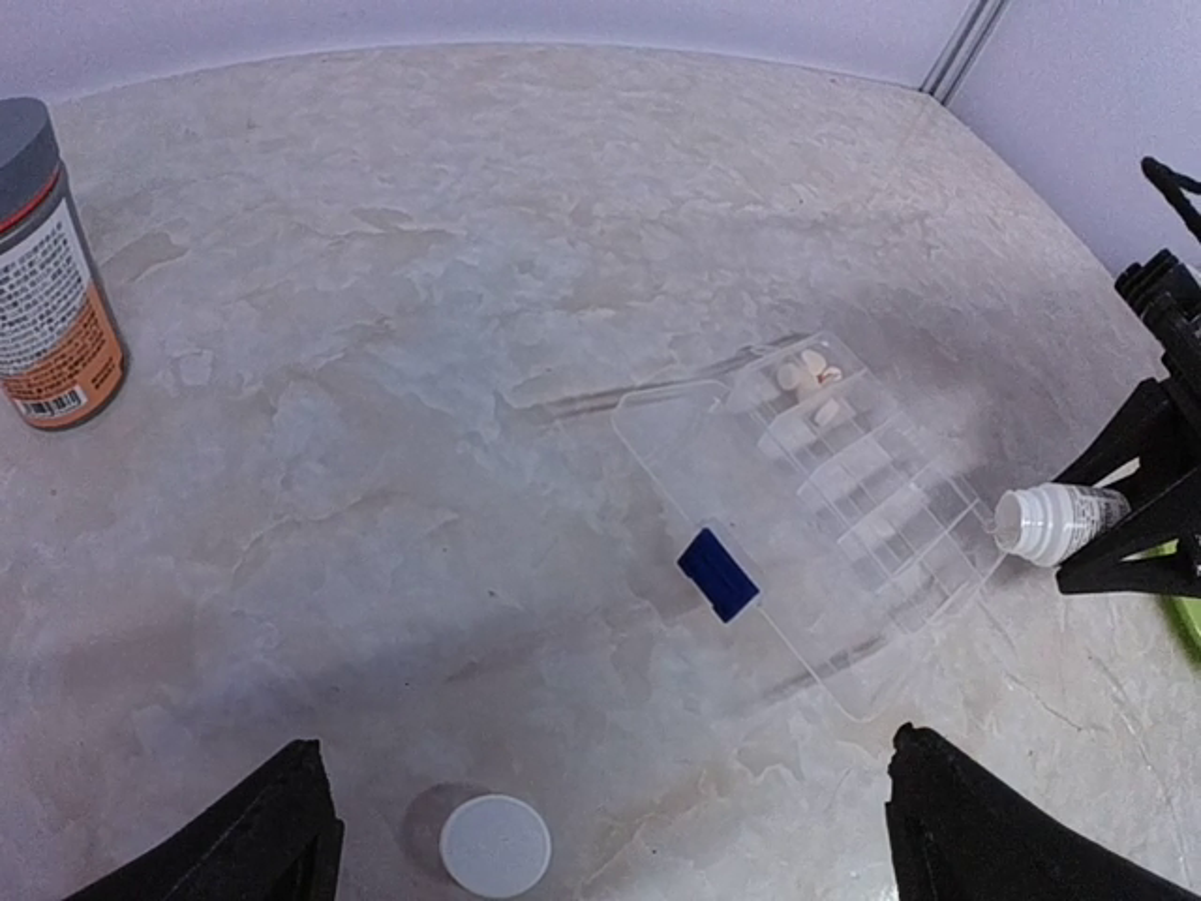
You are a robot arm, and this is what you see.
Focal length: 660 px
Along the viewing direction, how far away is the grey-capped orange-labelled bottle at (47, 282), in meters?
0.143

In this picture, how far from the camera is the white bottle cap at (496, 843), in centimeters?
15.8

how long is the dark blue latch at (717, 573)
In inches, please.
1.1

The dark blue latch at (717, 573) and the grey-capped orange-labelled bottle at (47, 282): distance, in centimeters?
22.0

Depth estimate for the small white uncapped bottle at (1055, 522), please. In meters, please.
0.212

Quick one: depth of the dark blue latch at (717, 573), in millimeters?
191

